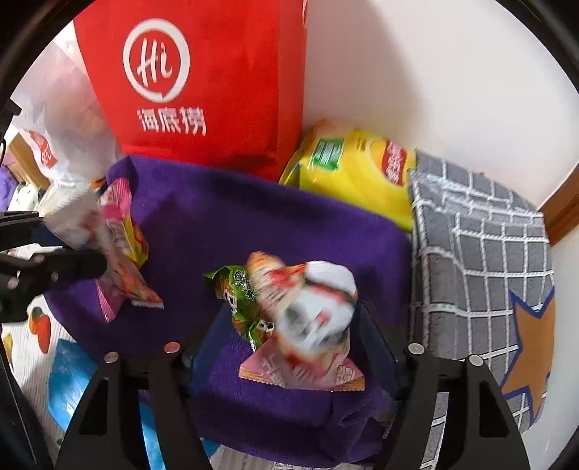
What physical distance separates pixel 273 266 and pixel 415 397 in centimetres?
9.2

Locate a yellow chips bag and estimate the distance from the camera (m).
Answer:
[355,170], 0.201 m

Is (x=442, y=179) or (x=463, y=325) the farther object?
(x=442, y=179)

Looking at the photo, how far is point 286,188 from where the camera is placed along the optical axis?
19.4 centimetres

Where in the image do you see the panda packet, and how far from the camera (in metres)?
[311, 325], 0.103 metres

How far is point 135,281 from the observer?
14.5 centimetres

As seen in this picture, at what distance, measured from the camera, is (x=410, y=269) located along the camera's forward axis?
0.18 meters

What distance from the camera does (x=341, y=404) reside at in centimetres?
11.9

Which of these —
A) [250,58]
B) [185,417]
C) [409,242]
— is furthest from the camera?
[409,242]

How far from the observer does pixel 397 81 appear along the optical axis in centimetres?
17.4

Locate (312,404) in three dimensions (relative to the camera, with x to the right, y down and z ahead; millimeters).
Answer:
(14, 116, 134)

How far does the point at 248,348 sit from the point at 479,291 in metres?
0.22

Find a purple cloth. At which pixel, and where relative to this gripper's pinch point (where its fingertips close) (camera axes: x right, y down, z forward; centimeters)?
(253, 217), offset (-3.9, -6.4, 7.8)

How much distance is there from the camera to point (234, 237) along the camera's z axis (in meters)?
0.20

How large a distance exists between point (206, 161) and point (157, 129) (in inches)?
2.69

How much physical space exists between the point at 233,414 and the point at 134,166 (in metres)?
0.29

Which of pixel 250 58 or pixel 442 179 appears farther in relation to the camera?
pixel 442 179

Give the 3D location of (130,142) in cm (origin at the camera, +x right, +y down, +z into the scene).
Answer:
(-20.2, -12.8, 19.9)

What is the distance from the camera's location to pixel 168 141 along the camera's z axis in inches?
7.36

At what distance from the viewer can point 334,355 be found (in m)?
0.11

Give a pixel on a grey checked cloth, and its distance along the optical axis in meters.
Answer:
[481, 253], 0.175 meters

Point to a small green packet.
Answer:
(239, 297)
